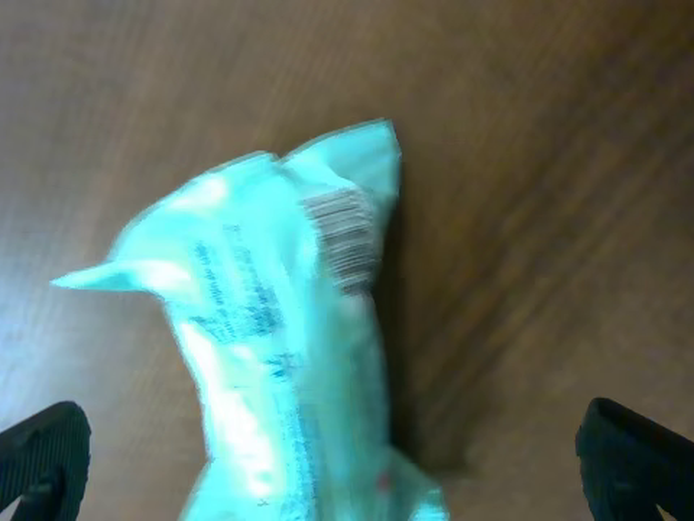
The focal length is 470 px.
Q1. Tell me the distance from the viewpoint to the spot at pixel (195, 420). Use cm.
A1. The spot at pixel (195, 420) sits about 15.0 cm away.

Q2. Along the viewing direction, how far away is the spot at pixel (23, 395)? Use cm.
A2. About 14.6 cm from the camera.

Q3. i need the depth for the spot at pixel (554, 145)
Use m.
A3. That's 0.127 m.

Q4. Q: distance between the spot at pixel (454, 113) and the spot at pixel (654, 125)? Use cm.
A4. ~5.5 cm

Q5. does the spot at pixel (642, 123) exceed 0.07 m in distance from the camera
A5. yes

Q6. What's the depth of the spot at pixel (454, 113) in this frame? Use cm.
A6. It's about 12.4 cm away.

